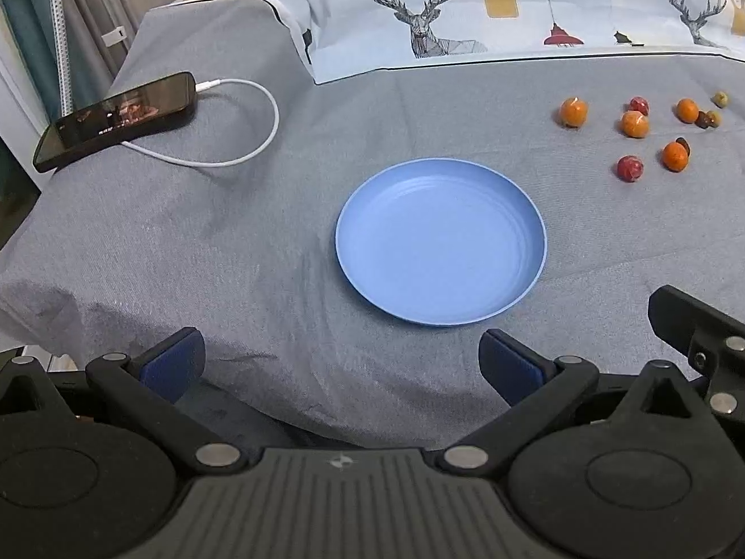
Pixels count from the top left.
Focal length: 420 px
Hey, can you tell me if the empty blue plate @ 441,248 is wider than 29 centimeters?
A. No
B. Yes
A.
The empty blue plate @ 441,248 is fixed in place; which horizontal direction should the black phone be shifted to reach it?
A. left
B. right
B.
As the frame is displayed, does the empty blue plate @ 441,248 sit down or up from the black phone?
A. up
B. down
B.
